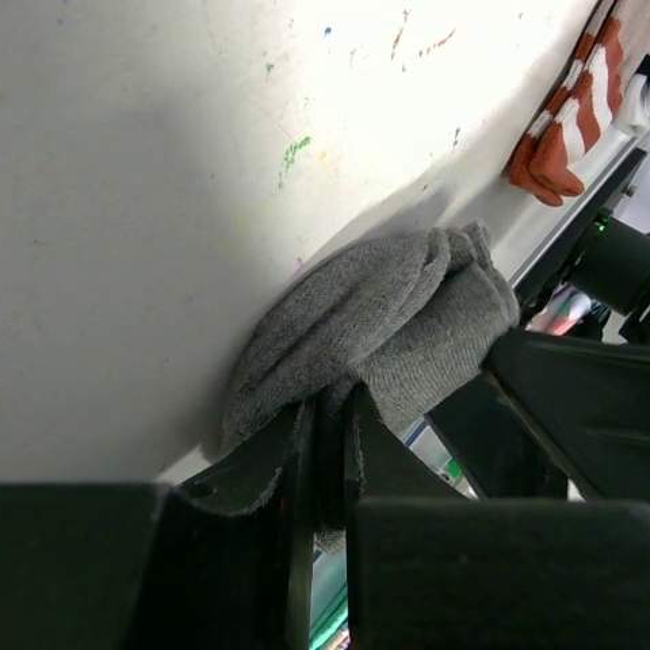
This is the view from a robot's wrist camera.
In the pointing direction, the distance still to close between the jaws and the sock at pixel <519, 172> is 3.5 in.
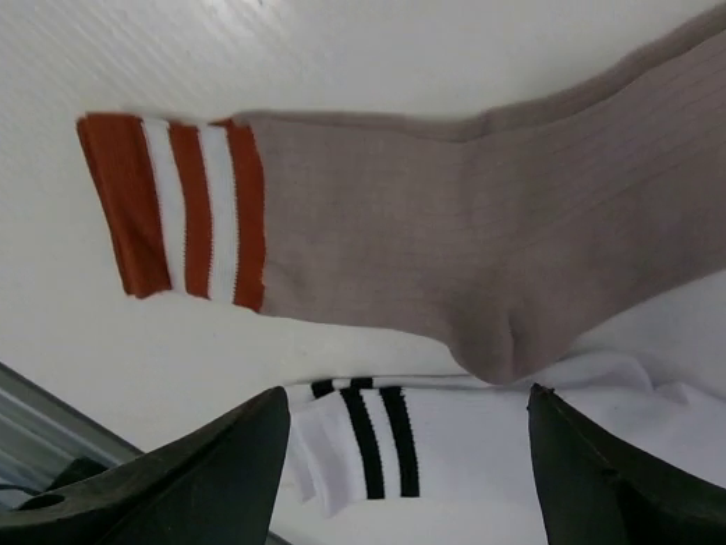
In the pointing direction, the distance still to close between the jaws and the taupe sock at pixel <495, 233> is 2.6 in.
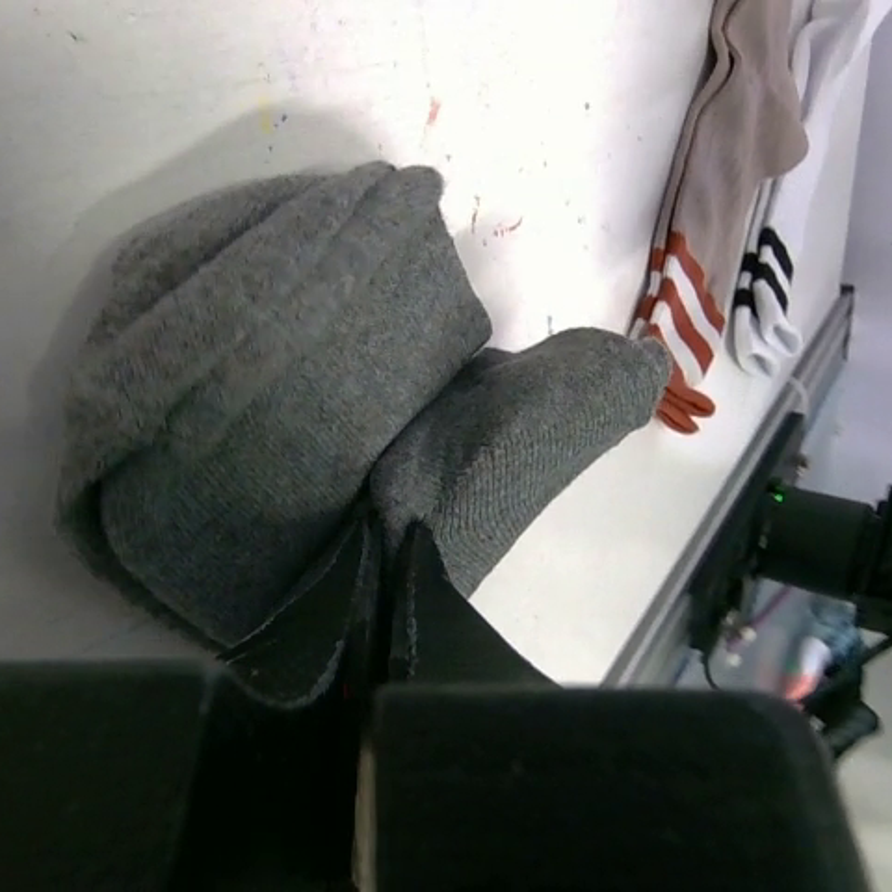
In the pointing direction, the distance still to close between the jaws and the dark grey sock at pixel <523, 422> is 0.6 in.
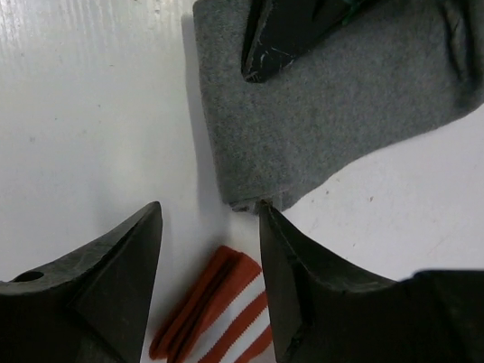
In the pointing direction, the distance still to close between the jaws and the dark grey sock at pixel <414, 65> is 3.3 in.
